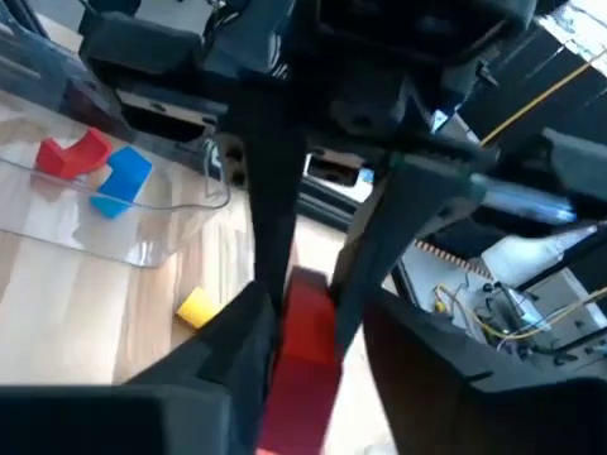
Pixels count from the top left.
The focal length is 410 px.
point x=334, y=357 z-depth = 96 millimetres.
camera depth of point x=459, y=362 = 66 millimetres.
range point x=235, y=134 to point x=334, y=357 = 73 millimetres.
point x=176, y=262/point x=13, y=360 closer to camera = Point x=13, y=360.
